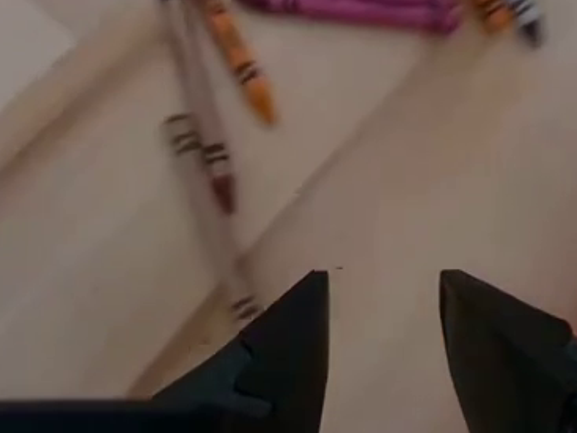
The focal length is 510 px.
**What's the fingertip-to-target distance if the target is the crayon near column 425, row 18?**
~14.1 centimeters

